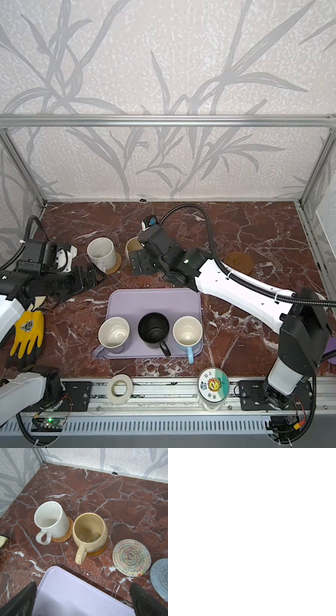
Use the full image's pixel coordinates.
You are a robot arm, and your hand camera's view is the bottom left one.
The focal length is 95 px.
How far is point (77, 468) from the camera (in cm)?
49.4
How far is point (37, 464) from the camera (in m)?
0.599
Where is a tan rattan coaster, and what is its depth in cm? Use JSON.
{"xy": [67, 535], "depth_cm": 35.2}
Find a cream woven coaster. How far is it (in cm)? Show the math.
Pixel: (131, 556)
Opposite edges: (120, 571), (142, 544)
Size in pixels = √((142 − 120)² + (571 − 544)²) = 35 px
True size ≈ 10.7 cm
Distance = focal length × true size / size in pixels = 95 × 10.7 / 35 = 29.0 cm
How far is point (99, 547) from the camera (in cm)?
25.8
